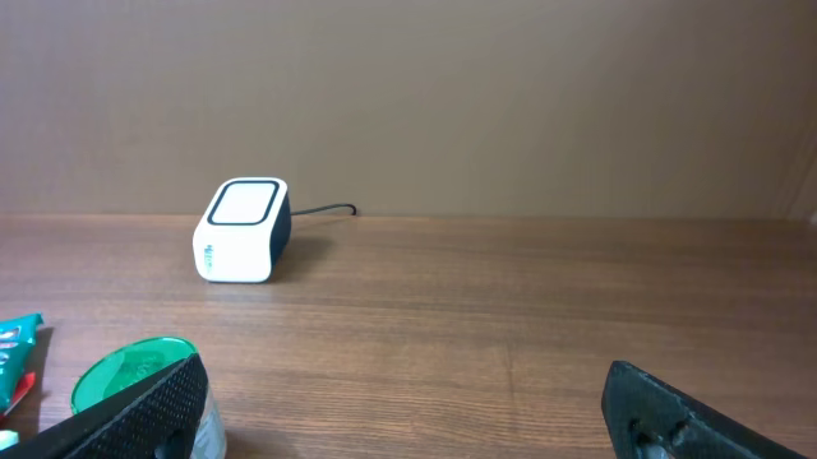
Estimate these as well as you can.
Input: If the image were mirrored left to right before planning, on which side, right or left, would the green-lidded jar near (151, 355) appear?
Output: right
Input: If a scanner read this picture from top to bottom, which of the green-lidded jar near (151, 355) or the small white scanner near (245, 225) would get scanned last?
Output: the green-lidded jar
Input: Moving straight at a fixed speed, which of the green-lidded jar near (151, 355) or the small white scanner near (245, 225) would take the camera fewer seconds to touch?
Output: the green-lidded jar
Input: With one ping from a sonar on the camera, would it pick up the echo off the small white scanner near (245, 225) before the one off the green-lidded jar near (151, 355)?
Output: no
Input: If the robot turns its camera a little to the right, does the green-lidded jar near (151, 355) move toward the middle of the view?
Output: no
